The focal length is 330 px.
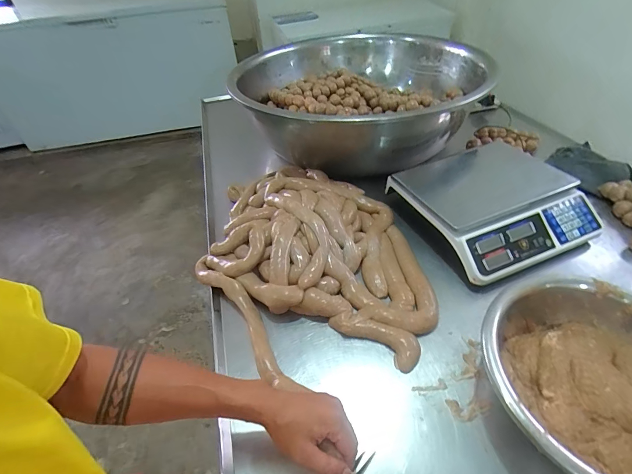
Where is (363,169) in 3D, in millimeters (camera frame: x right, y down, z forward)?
(133, -189, 920)

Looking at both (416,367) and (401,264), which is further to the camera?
(401,264)

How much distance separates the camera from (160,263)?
1.765m

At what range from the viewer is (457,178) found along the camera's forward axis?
799 mm

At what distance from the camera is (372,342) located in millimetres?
566

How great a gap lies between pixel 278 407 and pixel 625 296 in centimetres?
52.3

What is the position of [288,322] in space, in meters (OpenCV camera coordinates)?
(-0.052, 0.159, 0.612)

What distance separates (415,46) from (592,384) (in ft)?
3.481

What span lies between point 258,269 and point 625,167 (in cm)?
91.1

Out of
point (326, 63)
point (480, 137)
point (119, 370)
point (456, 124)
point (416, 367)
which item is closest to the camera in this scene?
point (119, 370)

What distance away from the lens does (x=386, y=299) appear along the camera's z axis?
63.5cm

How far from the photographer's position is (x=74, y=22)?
1811mm

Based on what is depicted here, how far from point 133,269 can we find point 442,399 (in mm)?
1742

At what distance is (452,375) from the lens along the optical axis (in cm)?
52.2

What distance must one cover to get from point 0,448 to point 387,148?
0.826m

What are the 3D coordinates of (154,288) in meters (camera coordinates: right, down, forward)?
(-0.842, 0.269, 1.710)

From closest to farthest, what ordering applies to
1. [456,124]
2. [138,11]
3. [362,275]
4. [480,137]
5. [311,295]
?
[311,295] → [362,275] → [456,124] → [480,137] → [138,11]

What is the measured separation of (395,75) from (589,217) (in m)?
0.780

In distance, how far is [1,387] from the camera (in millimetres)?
233

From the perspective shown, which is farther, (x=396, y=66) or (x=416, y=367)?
(x=396, y=66)

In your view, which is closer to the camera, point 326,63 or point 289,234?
point 289,234

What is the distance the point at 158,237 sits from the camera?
1.917 metres

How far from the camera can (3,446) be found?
236 millimetres
